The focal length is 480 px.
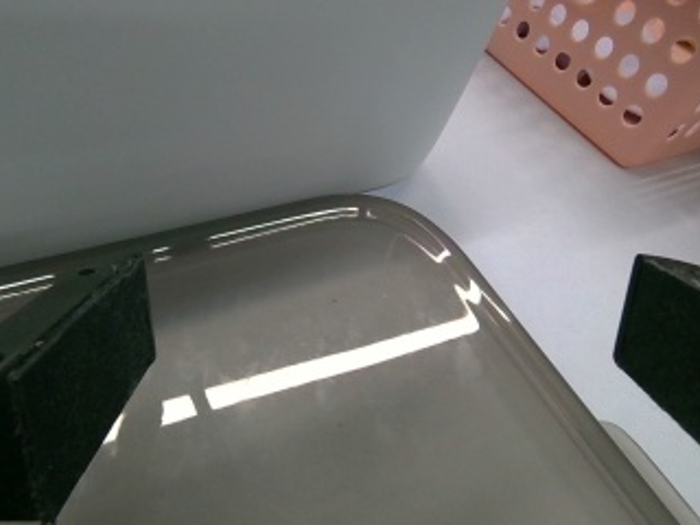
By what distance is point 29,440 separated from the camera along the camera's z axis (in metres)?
0.055

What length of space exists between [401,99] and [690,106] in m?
0.141

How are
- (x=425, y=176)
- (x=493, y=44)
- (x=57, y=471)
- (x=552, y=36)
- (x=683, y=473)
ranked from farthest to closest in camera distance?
1. (x=493, y=44)
2. (x=552, y=36)
3. (x=425, y=176)
4. (x=683, y=473)
5. (x=57, y=471)

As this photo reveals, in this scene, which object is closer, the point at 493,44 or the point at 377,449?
the point at 377,449

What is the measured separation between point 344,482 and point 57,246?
92mm

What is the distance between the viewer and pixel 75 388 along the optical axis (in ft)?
0.209

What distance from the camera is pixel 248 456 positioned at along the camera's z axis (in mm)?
110

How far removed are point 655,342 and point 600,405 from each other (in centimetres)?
7.9

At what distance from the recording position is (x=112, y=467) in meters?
0.102

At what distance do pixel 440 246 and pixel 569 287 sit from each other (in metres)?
0.049

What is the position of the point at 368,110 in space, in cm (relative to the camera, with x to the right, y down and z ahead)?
(0.5, -4.3, 13.6)

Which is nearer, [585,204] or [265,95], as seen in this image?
[265,95]

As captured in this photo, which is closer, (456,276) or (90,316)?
(90,316)

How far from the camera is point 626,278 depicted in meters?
0.181

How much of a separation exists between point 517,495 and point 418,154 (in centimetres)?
11.3

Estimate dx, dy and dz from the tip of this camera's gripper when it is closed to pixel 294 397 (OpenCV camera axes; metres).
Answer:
(-0.020, 0.032, 0.008)

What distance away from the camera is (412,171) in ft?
0.600

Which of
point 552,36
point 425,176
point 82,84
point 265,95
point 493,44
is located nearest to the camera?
point 82,84

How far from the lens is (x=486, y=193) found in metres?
0.193

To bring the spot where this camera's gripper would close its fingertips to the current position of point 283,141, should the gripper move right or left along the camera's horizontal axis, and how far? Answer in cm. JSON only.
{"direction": "left", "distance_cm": 2.4}

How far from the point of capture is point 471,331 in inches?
5.65

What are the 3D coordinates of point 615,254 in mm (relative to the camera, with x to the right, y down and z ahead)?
(104, -3, 188)

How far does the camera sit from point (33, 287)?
0.384 feet

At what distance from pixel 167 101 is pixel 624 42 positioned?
7.95 inches

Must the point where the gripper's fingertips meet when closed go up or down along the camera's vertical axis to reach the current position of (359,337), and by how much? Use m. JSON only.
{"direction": "down", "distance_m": 0.019}

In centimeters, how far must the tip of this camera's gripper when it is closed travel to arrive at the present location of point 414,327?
3.5

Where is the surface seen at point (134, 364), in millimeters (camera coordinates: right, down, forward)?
(-37, 17, 80)
